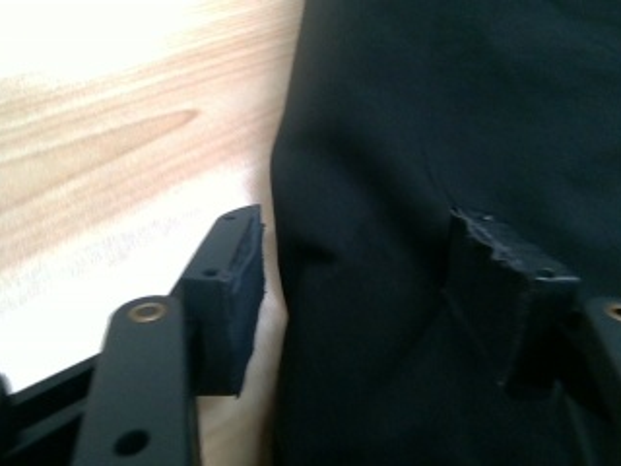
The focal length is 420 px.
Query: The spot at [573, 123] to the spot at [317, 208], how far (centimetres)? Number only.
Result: 12.5
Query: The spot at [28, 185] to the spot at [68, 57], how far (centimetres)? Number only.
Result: 4.2
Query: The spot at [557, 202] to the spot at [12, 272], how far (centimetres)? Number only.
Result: 16.4
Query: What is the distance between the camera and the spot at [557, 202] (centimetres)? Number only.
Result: 14.5
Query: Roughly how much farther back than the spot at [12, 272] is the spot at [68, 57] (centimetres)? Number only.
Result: 2.3
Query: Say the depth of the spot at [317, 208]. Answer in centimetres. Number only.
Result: 10.7
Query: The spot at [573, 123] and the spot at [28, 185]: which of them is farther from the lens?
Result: spot at [573, 123]
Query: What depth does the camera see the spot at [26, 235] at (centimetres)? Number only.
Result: 10.0
